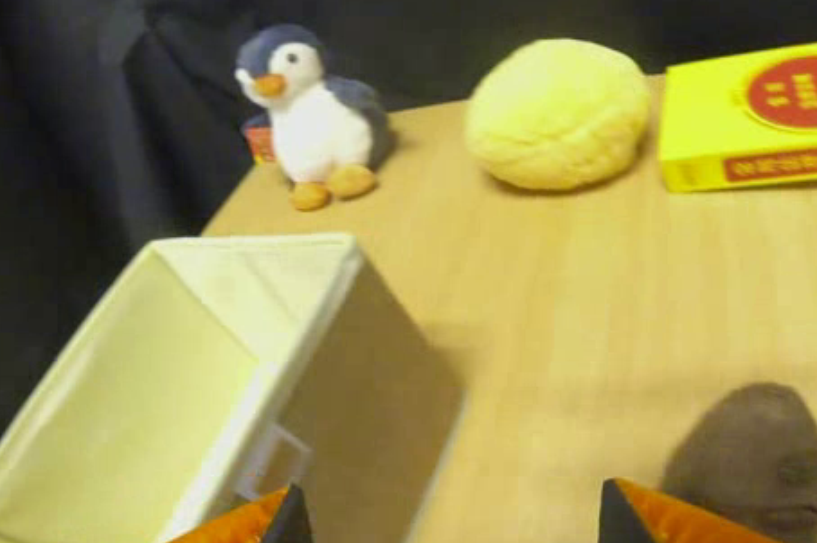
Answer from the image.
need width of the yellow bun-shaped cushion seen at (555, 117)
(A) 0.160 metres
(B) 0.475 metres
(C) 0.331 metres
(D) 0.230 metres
(A)
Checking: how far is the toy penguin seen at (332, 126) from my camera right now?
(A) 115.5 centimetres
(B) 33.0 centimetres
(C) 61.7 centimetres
(C)
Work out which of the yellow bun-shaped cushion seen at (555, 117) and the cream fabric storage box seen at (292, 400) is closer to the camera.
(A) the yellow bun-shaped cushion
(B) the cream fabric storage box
(B)
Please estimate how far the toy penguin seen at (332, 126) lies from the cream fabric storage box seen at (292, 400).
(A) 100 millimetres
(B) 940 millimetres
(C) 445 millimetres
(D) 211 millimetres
(C)
